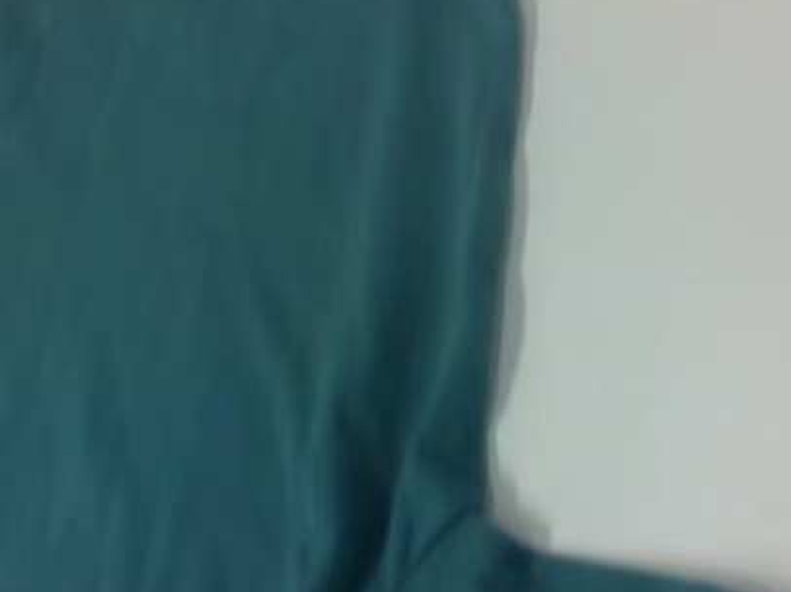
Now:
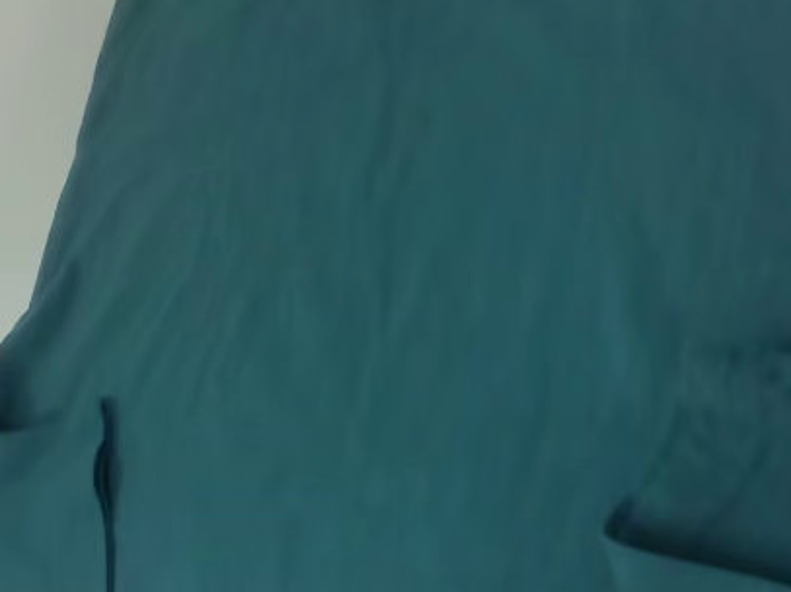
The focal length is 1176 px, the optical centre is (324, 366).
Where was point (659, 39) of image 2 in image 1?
[129, 171]
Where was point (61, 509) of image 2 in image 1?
out of view
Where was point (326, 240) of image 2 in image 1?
out of view
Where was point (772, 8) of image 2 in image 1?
[224, 147]
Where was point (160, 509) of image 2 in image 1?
out of view
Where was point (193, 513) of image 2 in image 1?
out of view
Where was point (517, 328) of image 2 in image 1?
out of view
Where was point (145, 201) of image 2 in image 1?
out of view
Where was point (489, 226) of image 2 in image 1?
out of view
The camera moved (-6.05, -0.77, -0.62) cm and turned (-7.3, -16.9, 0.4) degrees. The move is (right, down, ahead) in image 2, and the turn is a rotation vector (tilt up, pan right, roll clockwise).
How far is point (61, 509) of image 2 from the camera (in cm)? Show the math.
In image 1: out of view, so can't triangulate
Depth by eye: about 55.0 cm
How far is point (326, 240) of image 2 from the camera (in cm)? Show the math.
In image 1: out of view, so can't triangulate
Depth by eye: about 48.6 cm
